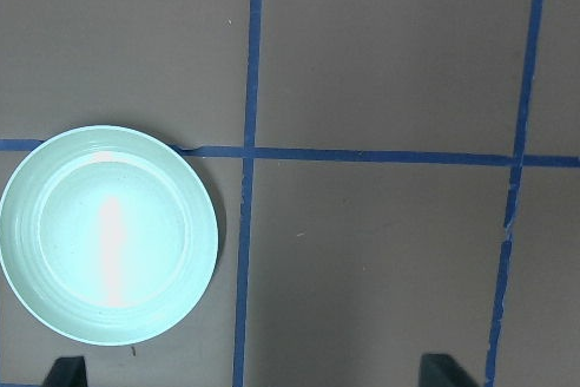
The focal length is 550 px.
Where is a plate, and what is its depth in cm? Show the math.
Position in the image: (106, 234)
Edge pixels: (107, 126), (107, 343)
Apparent size = 343 - 126 = 217 px
Actual size ≈ 19.8 cm
Distance from the camera = focal length * actual size / apparent size = 550 * 19.8 / 217 = 50.2 cm
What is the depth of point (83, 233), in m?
0.510
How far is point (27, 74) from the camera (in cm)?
49.3
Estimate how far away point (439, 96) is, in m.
0.486
